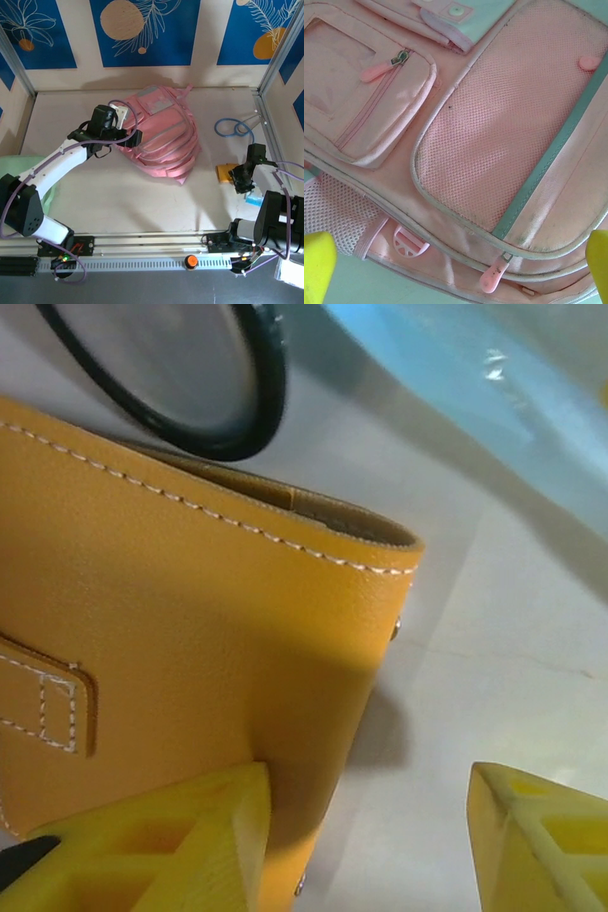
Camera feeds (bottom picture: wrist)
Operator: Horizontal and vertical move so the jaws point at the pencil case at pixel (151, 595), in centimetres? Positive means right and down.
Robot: [-3.5, -3.8]
